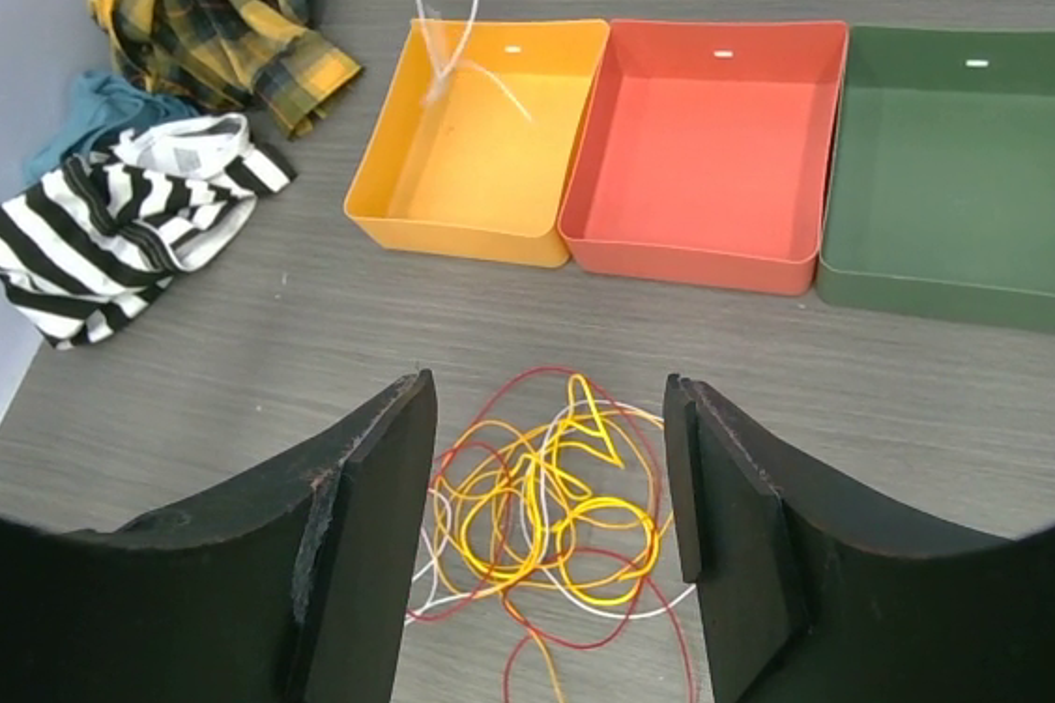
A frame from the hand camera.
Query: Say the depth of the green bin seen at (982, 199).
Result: 52 cm
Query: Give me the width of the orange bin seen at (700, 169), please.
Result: 19 cm
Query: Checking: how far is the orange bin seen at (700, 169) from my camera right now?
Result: 59 cm
